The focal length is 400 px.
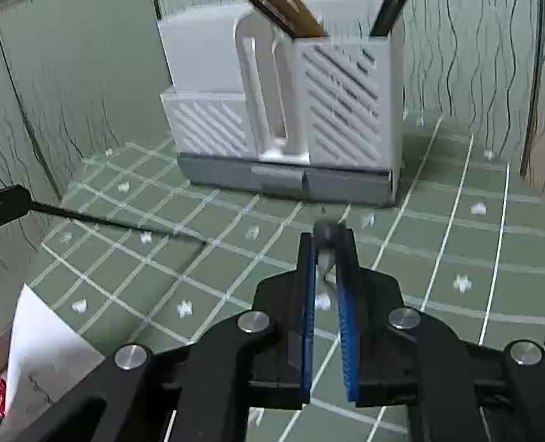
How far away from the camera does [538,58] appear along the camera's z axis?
0.50 m

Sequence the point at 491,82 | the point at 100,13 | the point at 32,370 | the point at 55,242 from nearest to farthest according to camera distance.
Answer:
the point at 32,370, the point at 55,242, the point at 491,82, the point at 100,13

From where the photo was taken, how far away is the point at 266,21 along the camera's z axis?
0.33 metres

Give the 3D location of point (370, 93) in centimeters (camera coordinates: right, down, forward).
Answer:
(7.9, -10.3, 30.2)

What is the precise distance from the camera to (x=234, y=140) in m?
0.39

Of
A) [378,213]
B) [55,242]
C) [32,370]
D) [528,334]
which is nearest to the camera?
[528,334]

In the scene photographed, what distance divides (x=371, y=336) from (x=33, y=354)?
32.4cm

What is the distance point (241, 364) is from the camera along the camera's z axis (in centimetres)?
7.5

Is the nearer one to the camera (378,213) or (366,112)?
(366,112)

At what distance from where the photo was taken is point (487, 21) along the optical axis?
0.53 m

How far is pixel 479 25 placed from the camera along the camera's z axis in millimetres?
537

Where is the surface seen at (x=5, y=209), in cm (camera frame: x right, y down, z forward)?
(-15.8, 0.1, 19.4)

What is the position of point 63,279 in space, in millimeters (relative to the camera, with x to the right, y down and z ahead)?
(-213, 68, 361)

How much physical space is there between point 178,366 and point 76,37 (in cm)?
91.8

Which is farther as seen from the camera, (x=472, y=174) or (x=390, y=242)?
(x=472, y=174)

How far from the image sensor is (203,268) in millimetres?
348

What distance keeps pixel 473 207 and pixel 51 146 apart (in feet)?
2.79

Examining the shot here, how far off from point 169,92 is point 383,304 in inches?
14.62

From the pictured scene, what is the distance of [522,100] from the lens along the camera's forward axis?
22.44 inches

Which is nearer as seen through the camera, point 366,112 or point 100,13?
point 366,112

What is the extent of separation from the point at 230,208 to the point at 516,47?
538 mm

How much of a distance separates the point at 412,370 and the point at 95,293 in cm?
33.6

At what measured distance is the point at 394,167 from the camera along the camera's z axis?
0.35m
